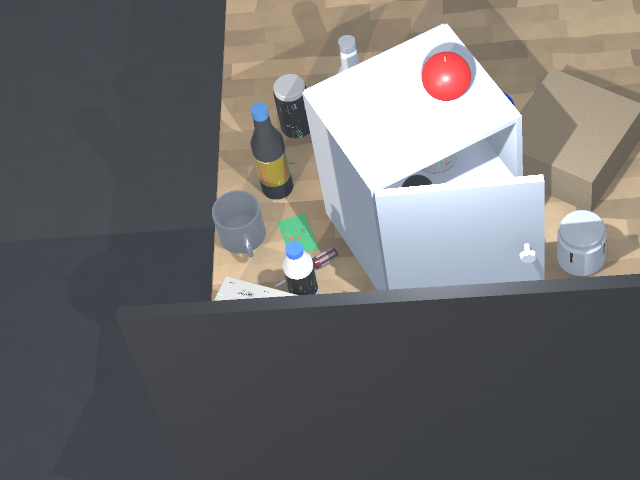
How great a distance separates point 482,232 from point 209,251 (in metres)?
1.200

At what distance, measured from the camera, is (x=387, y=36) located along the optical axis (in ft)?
10.013

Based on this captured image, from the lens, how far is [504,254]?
2.542m

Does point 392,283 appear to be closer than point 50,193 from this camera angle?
Yes

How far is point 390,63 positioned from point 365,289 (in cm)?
41.9

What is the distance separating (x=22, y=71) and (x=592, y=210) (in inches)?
70.64

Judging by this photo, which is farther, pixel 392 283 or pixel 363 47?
pixel 363 47

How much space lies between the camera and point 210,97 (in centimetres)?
383.6

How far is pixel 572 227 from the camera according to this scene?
262.6 cm

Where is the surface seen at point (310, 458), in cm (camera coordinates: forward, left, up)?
(239.4, 1.5, -34.3)

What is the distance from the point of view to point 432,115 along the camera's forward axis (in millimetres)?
2478

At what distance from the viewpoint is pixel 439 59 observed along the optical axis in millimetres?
2448

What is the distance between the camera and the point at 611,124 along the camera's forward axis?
2.741m

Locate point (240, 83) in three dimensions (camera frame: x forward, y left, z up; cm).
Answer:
(302.8, 15.8, 31.1)

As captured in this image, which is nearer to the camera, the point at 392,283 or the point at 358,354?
the point at 358,354

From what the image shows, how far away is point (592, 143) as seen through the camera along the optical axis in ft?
8.932

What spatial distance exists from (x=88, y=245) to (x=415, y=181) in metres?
1.291
